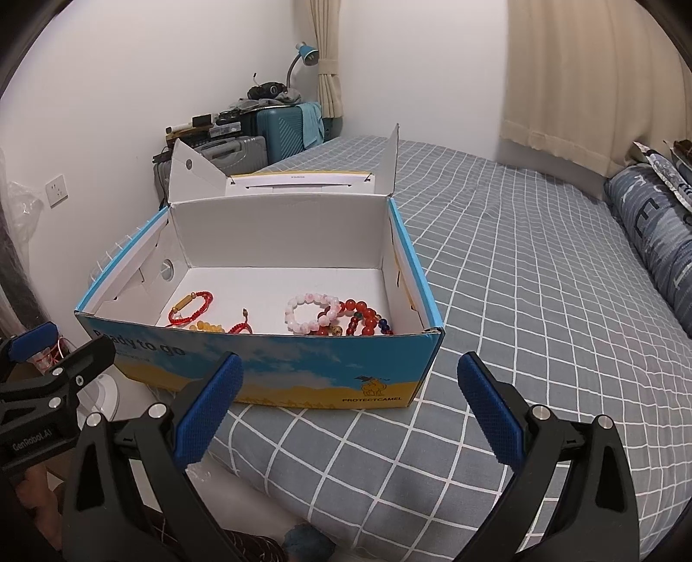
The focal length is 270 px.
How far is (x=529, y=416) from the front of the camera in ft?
0.199

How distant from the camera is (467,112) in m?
0.962

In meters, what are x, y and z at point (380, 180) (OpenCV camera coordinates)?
(0.052, -0.189, 0.470)

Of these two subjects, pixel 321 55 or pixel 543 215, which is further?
pixel 321 55

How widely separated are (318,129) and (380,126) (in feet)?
1.055

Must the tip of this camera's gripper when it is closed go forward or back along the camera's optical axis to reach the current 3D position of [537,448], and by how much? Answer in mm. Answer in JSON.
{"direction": "back", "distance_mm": 82}

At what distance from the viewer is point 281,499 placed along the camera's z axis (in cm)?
17.0

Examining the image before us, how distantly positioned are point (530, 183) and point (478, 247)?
702mm

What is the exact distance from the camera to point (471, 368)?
95 mm

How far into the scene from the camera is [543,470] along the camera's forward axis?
4.0cm

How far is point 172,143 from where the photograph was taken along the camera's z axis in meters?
0.747

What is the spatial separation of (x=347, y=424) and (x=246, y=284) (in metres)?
0.248

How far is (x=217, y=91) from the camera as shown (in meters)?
0.858

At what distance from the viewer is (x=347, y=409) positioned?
0.230 m

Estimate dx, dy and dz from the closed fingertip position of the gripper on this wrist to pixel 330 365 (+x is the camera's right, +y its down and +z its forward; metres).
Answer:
(-0.017, 0.023, 0.052)

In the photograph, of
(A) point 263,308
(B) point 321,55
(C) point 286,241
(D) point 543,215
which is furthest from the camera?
(B) point 321,55

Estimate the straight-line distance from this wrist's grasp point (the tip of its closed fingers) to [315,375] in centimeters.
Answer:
7.6

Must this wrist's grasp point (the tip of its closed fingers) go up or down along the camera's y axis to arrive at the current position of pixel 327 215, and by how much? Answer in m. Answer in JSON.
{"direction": "up", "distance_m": 0.125}

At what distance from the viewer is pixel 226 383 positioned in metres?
0.088

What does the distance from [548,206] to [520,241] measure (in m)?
0.414

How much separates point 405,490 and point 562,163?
135.0 cm

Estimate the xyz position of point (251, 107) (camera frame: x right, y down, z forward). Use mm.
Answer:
(-441, -758, 921)

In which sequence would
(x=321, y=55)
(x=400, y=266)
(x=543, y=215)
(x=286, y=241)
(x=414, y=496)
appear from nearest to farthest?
(x=414, y=496), (x=400, y=266), (x=286, y=241), (x=543, y=215), (x=321, y=55)

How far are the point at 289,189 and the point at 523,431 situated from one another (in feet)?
1.913

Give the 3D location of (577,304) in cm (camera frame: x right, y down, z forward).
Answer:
(39.7, 4.0, 34.7)

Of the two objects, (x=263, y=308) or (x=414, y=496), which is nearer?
(x=414, y=496)

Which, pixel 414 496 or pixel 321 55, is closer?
pixel 414 496
